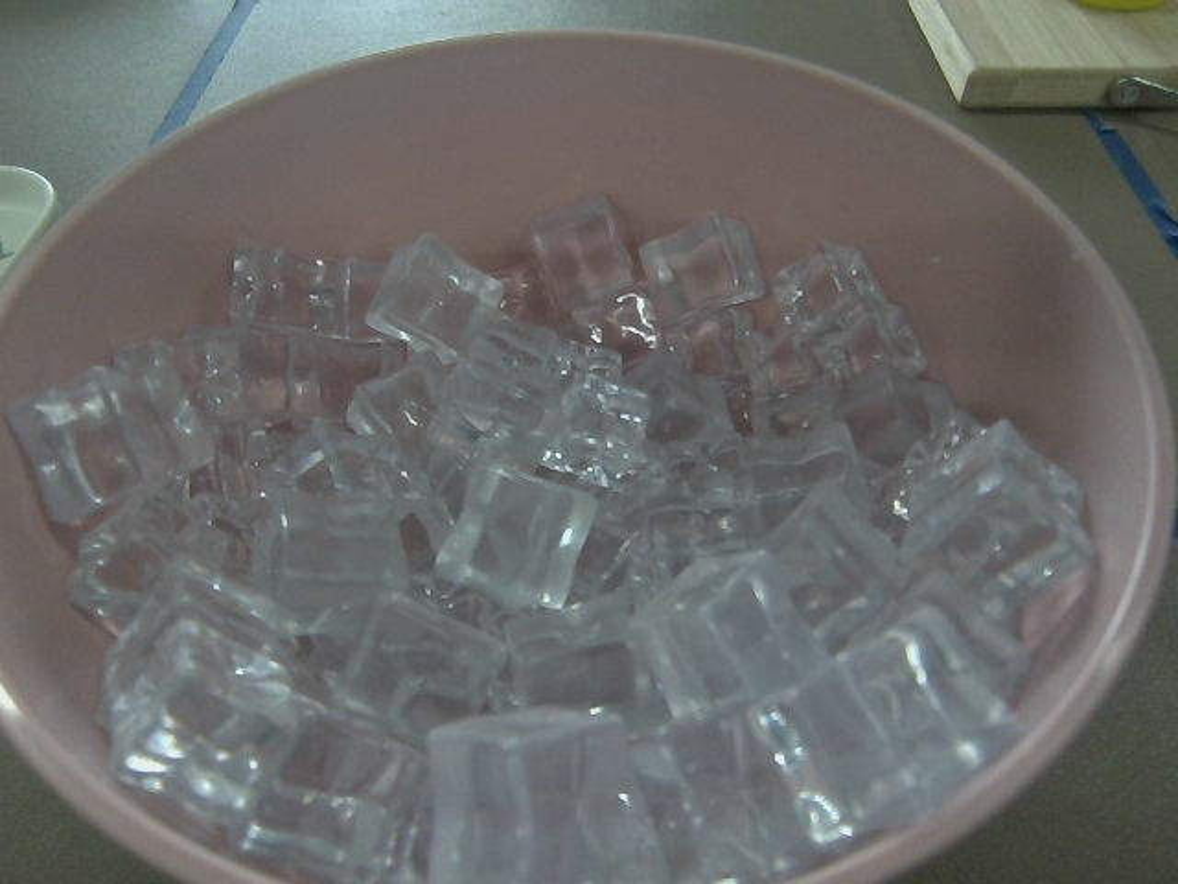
**Looking at the picture, what's the actual width of the ice at pixel (431, 302)? (in centimetres)**
That'd be about 2.6 cm.

**Give me the depth of the ice at pixel (431, 302). (in centimetres)**
That's 20.5 cm.

